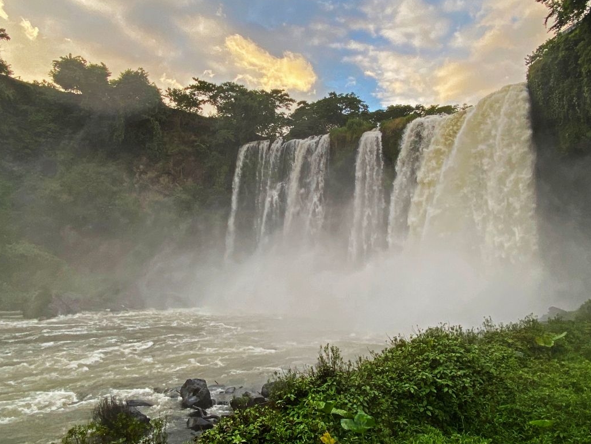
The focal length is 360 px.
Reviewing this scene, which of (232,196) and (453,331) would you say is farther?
(232,196)

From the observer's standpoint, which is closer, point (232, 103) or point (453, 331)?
point (453, 331)

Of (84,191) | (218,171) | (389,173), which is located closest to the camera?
(389,173)

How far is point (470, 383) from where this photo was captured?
512cm

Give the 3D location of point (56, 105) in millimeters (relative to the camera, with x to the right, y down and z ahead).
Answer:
(-20866, -10172, 30416)

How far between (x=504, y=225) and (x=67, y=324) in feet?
68.5

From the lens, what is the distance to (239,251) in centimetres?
3076

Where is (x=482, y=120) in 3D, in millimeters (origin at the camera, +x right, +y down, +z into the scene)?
(9320, -5107, 17624)

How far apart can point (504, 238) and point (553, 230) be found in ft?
6.23

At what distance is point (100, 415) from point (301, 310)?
50.9 ft

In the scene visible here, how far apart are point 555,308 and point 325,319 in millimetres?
9783

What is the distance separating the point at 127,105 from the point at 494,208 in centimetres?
2894

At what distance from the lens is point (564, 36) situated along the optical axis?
1417cm

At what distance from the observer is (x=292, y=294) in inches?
956

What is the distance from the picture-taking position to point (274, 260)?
2809cm

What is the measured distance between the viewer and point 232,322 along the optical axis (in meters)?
18.6

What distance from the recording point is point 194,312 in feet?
72.3

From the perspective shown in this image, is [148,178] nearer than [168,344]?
No

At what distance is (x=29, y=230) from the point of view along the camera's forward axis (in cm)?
2548

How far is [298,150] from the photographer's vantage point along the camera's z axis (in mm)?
27837

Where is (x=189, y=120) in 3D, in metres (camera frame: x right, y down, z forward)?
(-10.59, -10.18, 34.89)

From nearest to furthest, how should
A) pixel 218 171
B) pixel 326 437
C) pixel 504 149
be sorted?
pixel 326 437 < pixel 504 149 < pixel 218 171

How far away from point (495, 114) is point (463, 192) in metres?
3.98
